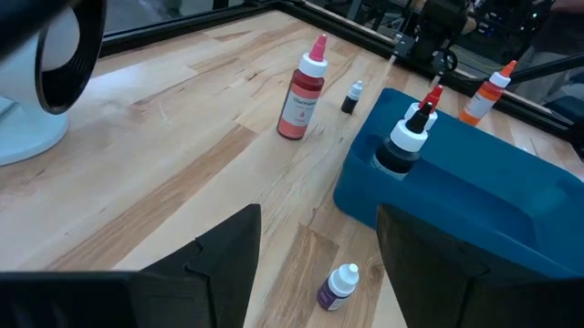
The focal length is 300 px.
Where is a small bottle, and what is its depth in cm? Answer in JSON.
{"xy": [338, 288], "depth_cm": 19.7}
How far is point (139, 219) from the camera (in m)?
0.226
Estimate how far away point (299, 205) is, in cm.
28.3
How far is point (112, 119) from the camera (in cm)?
29.3
